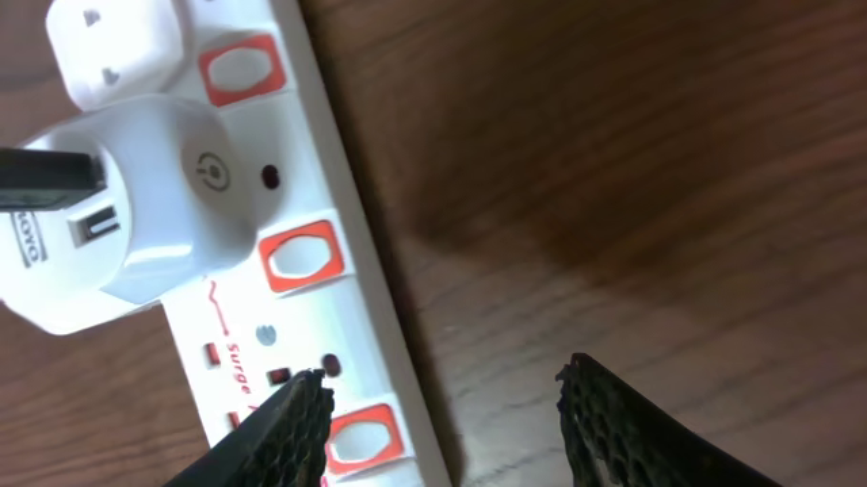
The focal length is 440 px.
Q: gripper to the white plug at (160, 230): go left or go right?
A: Left
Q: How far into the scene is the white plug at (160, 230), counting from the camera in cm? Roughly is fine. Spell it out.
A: Nine centimetres
